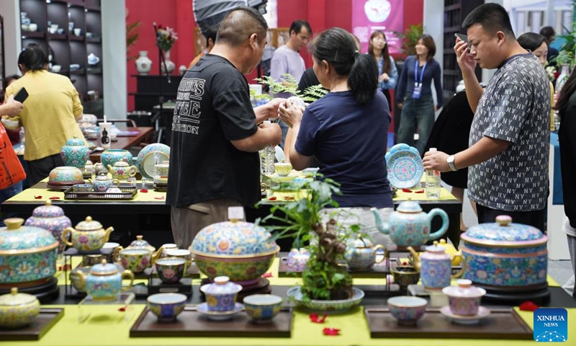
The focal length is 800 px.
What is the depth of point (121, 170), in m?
4.30
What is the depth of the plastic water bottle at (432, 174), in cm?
389.8
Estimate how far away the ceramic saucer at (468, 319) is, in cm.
205.5
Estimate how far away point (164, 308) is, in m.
2.08
